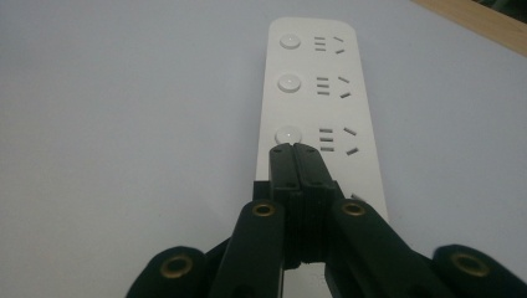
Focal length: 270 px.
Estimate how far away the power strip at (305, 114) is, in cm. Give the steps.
Real size ≈ 6.5 cm
Opposite edges: (262, 111), (370, 120)
Size in pixels = √((370 - 262)² + (120 - 111)²) = 108 px
Depth = focal length · real size / size in pixels = 270 · 6.5 / 108 = 16.2 cm
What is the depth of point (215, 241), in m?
0.15
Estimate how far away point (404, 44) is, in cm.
25.3
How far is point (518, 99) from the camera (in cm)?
22.3
